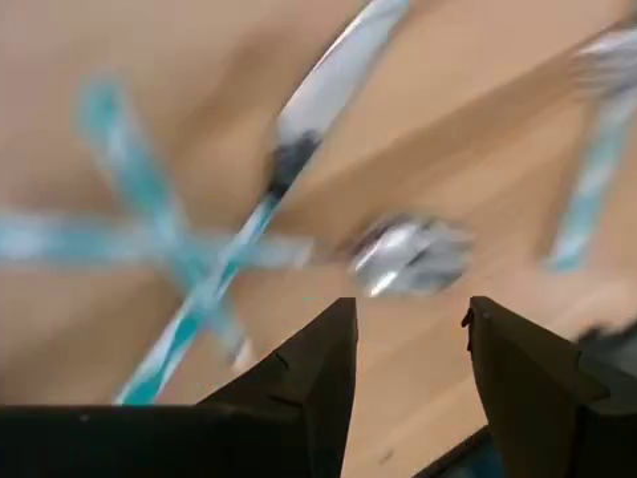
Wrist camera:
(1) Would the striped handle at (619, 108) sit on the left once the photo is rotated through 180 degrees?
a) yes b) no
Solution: a) yes
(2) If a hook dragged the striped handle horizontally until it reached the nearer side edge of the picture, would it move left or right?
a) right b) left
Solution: a) right
